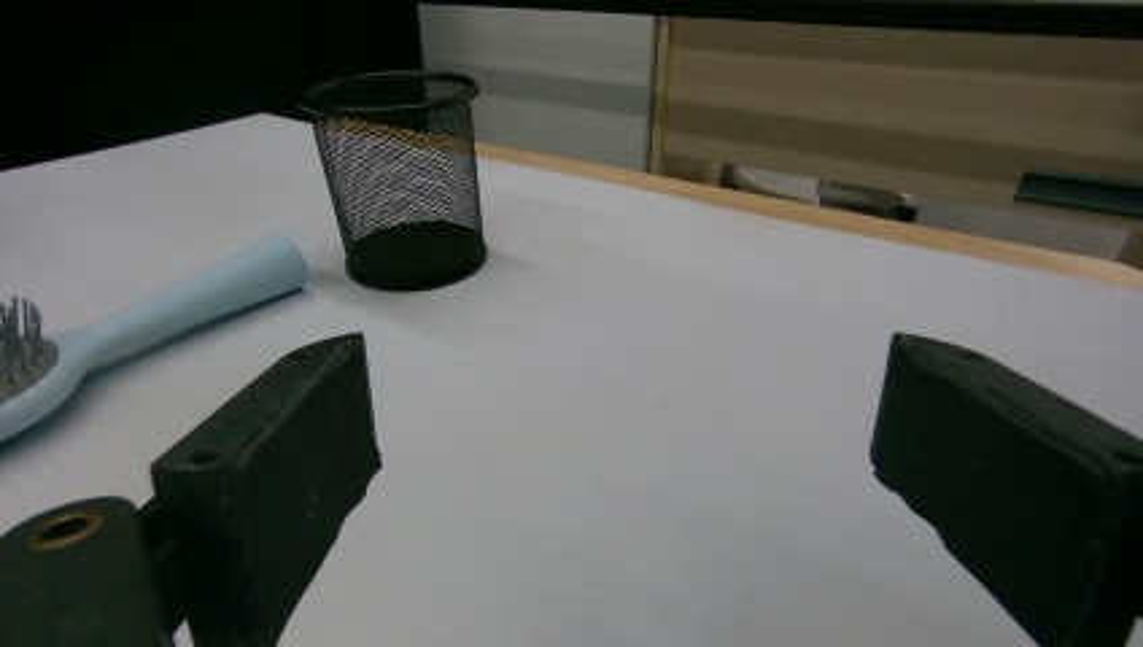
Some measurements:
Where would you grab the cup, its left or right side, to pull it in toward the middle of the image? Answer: right
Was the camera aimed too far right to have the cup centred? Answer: yes
